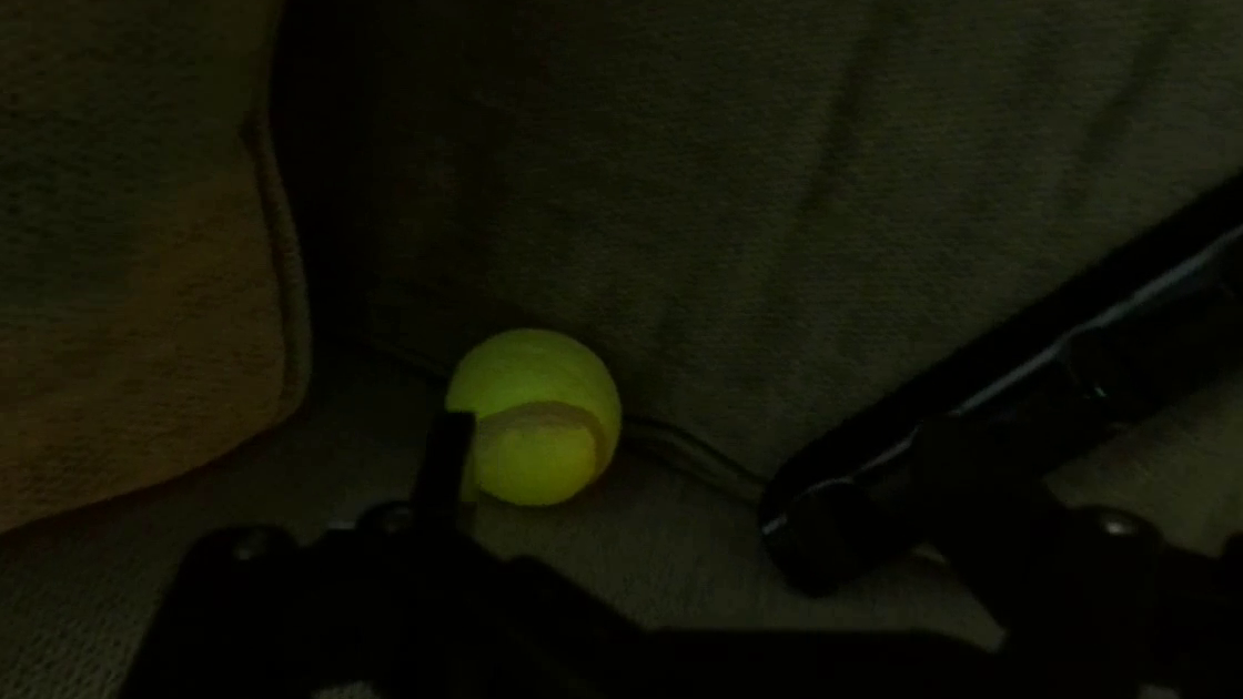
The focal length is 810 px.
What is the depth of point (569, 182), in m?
0.281
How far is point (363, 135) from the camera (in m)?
0.292
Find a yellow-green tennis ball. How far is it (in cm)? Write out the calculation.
Location: (535, 387)
Endpoints: (502, 333), (573, 494)
Apparent span = sqrt((573 - 502)^2 + (494 - 333)^2) = 176 px
Real span ≈ 6.0 cm
Depth = focal length * real span / apparent span = 810 * 6.0 / 176 = 27.6 cm
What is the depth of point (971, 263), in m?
0.262
